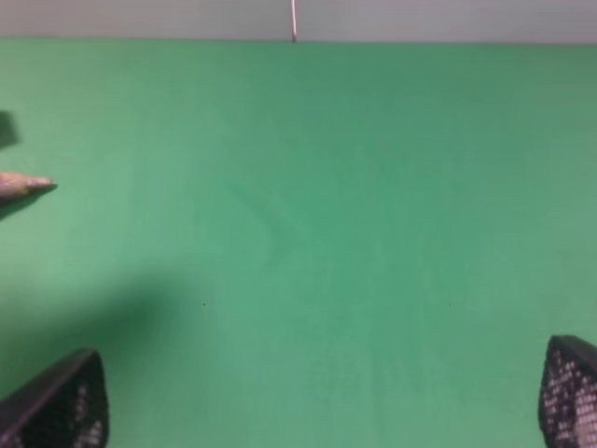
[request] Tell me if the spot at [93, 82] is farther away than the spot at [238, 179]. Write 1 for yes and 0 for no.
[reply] 1
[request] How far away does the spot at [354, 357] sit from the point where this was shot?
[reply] 39.4 centimeters
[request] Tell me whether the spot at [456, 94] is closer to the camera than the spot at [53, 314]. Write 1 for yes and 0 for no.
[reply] 0
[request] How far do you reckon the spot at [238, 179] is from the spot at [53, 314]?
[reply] 18.8 centimeters
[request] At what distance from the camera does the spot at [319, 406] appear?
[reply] 37.3 centimeters
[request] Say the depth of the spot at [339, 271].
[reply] 44.3 centimeters
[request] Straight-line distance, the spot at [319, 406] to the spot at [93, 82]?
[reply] 43.2 centimeters
